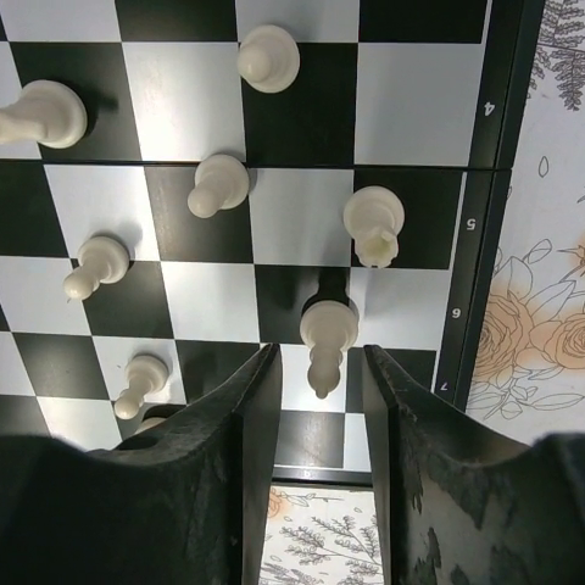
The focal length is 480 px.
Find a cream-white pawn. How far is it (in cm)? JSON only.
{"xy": [104, 258], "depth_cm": 15.0}
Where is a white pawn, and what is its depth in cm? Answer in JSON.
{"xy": [328, 322], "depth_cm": 15.5}
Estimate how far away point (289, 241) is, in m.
0.152
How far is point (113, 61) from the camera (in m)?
0.128
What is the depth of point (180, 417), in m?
0.090
